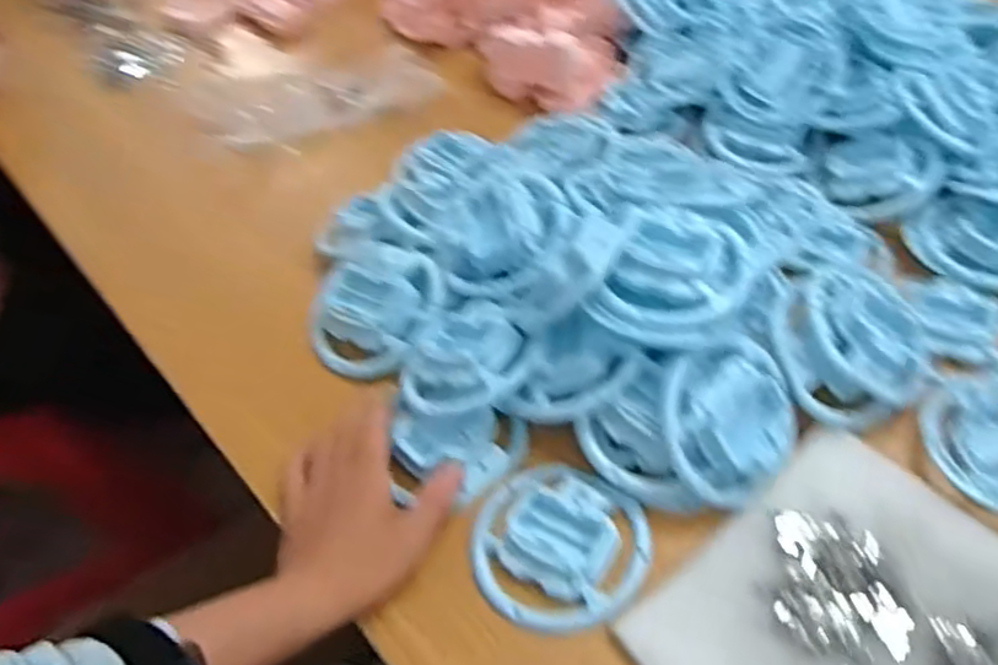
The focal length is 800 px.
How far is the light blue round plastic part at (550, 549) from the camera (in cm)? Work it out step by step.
Edges: (469, 547), (653, 547)
Physical size ≈ 10.8 cm
Size in pixels = 653 - 469 = 184 px
Distance from the camera = focal length × physical size / size in pixels = 800 × 10.8 / 184 = 47.0 cm
